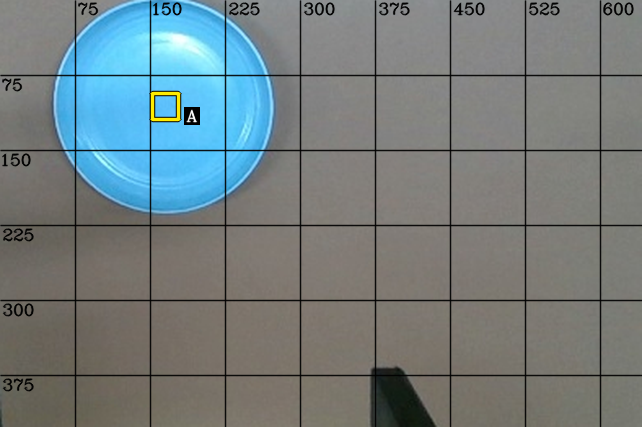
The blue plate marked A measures 0.20 meters across.
